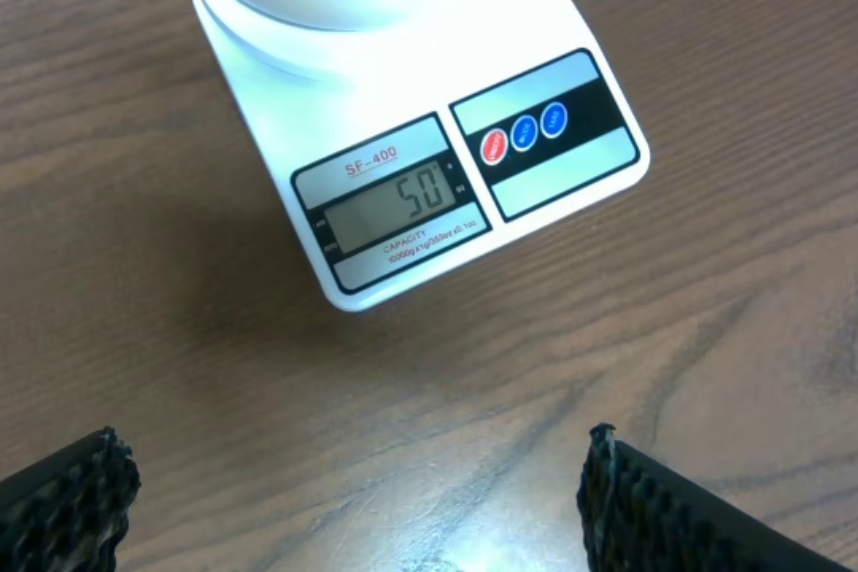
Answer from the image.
**Tell me if the tool tip is pointed at the scale at pixel (x=440, y=119) with no more than 2.8 cm of miss. (yes/no)**
No.

**Tell me if the tool tip is pointed at the display at pixel (x=405, y=199) with no more than 3.6 cm of miss. (yes/no)**
Yes.

**Give me the depth of the display at pixel (x=405, y=199).**
21.2 cm.

**What is the projected distance from the fingertips to the scale at pixel (x=440, y=119) along the approach direction?**
15.4 cm.

